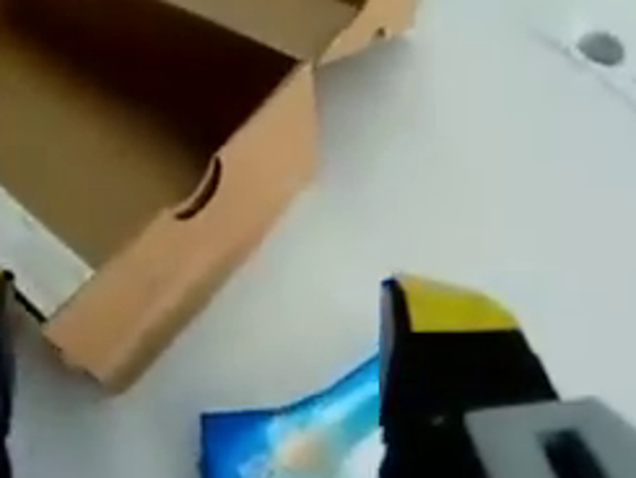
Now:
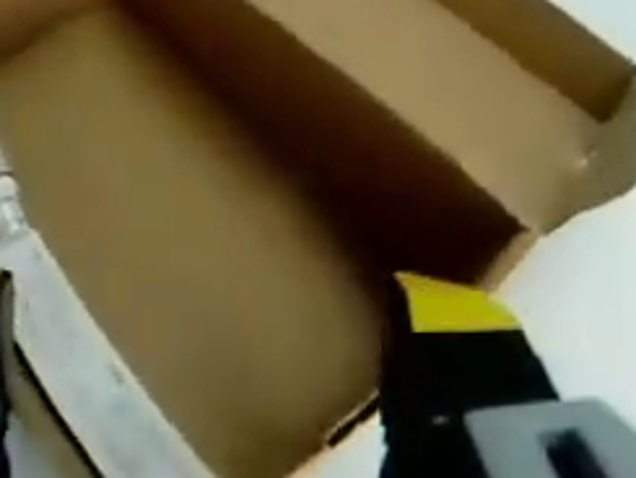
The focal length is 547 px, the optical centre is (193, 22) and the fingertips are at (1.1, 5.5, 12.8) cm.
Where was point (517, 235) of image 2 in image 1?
[294, 66]
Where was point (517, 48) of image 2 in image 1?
out of view
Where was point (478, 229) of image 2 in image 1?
[274, 78]
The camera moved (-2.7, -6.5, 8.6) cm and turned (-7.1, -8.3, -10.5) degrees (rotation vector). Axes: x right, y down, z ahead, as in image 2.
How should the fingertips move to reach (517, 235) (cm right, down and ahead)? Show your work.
Same point in image 1: (294, 66)
Lens distortion: too large to triangulate
Estimated depth ≈ 14.1 cm
Right of the camera ≈ 10.2 cm
Down from the camera ≈ 6.7 cm
From the fingertips = (right, down, depth) - fingertips = (10.2, 6.7, 14.1) - (1.1, 5.5, 12.8) = (9.1, 1.2, 1.3) cm
Between the fingers? no
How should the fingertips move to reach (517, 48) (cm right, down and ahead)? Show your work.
Same point in image 1: out of view, so can't triangulate
Estimated depth ≈ 27.5 cm
Right of the camera ≈ 18.7 cm
Down from the camera ≈ 1.4 cm
From the fingertips = (right, down, depth) - fingertips = (18.7, 1.4, 27.5) - (1.1, 5.5, 12.8) = (17.6, -4.1, 14.7) cm
Between the fingers? no
